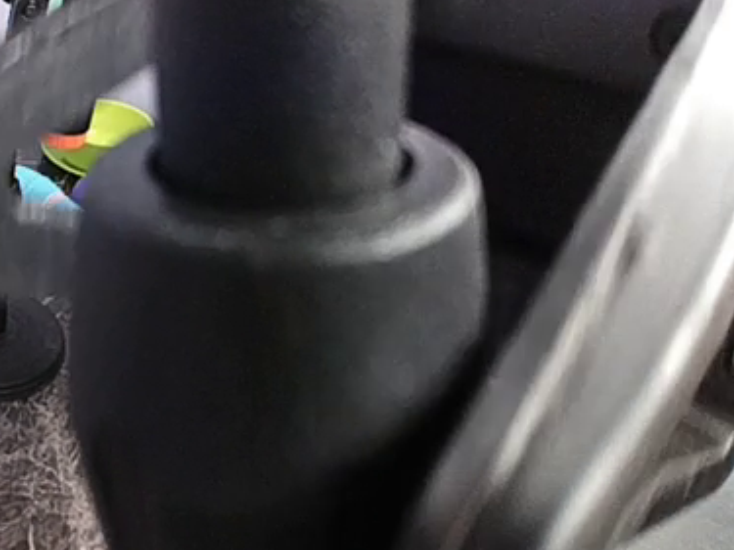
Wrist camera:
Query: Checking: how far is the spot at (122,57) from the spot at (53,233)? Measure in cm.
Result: 2.1
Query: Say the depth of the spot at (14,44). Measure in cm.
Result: 5.9
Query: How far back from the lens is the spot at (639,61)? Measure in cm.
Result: 8.0
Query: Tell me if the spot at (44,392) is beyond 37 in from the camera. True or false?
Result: False
